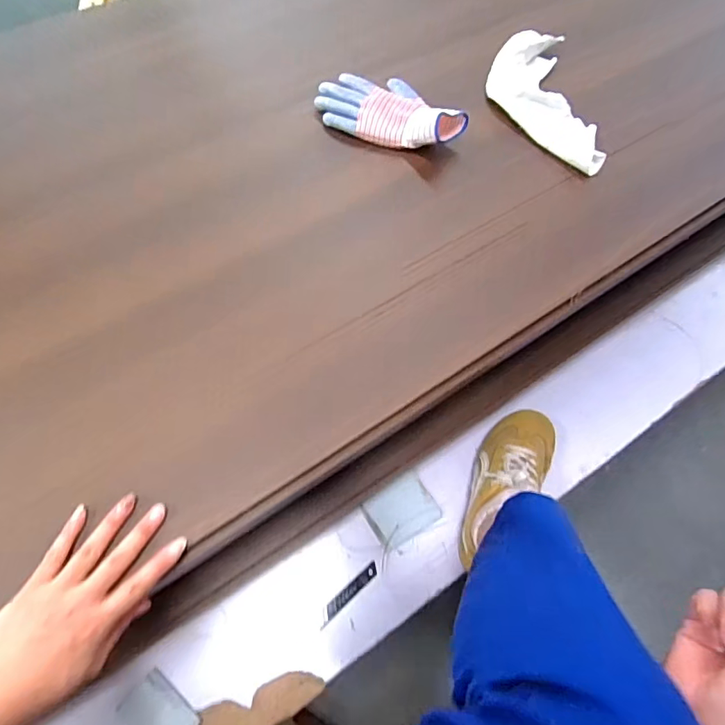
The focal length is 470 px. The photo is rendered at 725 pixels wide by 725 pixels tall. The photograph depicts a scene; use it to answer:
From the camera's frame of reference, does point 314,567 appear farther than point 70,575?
Yes

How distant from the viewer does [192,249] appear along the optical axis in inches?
21.62

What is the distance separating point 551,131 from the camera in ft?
2.04

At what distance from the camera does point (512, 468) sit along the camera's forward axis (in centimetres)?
60.6

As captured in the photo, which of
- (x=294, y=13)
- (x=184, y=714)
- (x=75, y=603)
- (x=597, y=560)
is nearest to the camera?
(x=75, y=603)

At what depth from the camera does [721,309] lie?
2.685 ft

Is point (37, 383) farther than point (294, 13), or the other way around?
point (294, 13)

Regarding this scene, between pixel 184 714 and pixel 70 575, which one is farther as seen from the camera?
pixel 184 714

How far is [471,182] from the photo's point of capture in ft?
1.95

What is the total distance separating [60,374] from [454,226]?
45.9cm

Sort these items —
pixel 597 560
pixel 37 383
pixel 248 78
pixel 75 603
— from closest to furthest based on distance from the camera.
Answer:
pixel 75 603, pixel 37 383, pixel 248 78, pixel 597 560

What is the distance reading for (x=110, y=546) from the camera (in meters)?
0.39

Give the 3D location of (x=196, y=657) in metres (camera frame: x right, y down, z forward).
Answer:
(-0.201, 0.358, 0.575)

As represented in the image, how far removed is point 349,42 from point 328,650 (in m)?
0.87

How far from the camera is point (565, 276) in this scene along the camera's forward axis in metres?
0.54

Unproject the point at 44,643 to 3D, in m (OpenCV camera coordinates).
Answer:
(-0.229, 0.203, 0.342)

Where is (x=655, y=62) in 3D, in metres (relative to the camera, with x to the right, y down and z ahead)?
(0.479, -0.490, 0.776)

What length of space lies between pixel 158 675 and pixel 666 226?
0.81 meters

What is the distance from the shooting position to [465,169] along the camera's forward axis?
600 millimetres

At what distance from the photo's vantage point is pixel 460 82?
68.5cm

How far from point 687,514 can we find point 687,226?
50.8 cm

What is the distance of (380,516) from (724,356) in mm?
616

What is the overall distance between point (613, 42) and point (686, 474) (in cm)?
77.6
